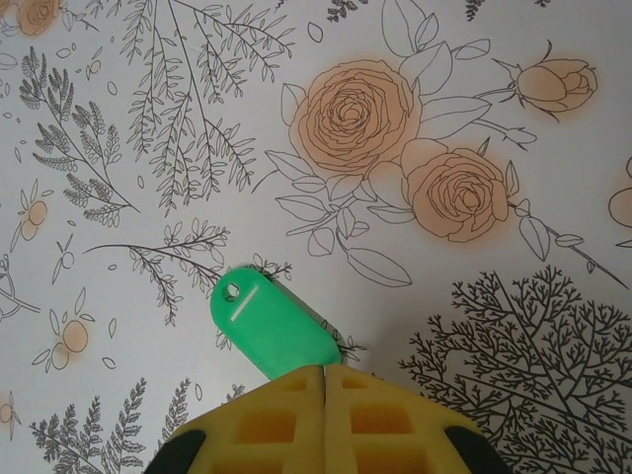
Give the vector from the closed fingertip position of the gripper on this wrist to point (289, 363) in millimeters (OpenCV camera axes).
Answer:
(-10, 1, 18)

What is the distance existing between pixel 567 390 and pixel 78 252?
169 mm

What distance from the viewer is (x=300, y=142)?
0.128 meters

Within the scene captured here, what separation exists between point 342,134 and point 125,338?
104 mm

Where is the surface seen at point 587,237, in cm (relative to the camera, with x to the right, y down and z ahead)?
(6.8, 0.0, 9.7)

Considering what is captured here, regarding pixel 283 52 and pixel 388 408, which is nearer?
pixel 388 408

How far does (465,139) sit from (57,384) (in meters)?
0.167

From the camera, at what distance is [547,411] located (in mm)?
93

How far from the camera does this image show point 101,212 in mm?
151

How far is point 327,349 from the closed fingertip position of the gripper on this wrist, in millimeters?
16

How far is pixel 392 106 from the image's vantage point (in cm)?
11.9

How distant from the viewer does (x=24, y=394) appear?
5.81 inches

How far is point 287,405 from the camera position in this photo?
0.071 metres

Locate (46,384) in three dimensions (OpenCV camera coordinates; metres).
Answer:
(-0.103, 0.056, 0.145)

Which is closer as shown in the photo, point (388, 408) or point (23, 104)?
point (388, 408)

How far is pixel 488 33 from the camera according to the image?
114 mm

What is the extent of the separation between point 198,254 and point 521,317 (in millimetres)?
101

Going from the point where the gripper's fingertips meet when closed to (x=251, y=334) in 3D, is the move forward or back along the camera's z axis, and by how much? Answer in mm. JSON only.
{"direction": "forward", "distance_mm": 24}

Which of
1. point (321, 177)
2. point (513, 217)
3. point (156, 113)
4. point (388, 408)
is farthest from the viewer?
point (156, 113)

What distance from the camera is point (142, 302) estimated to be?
0.137 m

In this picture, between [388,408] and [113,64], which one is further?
[113,64]

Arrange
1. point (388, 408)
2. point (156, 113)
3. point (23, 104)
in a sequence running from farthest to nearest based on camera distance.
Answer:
point (23, 104)
point (156, 113)
point (388, 408)

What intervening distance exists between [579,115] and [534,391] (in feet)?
0.240

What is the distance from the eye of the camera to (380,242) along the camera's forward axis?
0.372 feet

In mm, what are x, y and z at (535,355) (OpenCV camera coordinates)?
(54, 30, 96)

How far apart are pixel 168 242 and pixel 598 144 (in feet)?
0.444

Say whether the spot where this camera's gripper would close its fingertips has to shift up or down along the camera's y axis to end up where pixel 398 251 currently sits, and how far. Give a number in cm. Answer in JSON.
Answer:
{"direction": "up", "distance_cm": 3.1}
